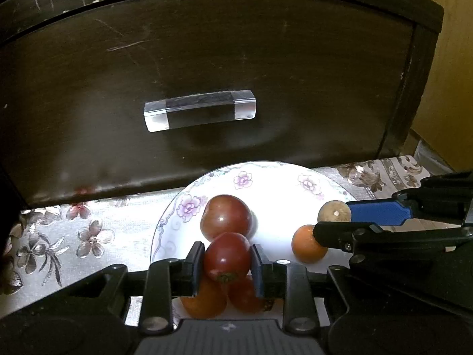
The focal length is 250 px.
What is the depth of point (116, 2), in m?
0.127
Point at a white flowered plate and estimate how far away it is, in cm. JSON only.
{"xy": [285, 196], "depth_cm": 23.7}
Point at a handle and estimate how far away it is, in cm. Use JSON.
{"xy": [195, 109], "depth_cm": 18.6}
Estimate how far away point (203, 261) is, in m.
0.142
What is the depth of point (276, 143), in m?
0.246
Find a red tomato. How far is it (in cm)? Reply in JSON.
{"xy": [226, 259], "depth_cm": 13.7}
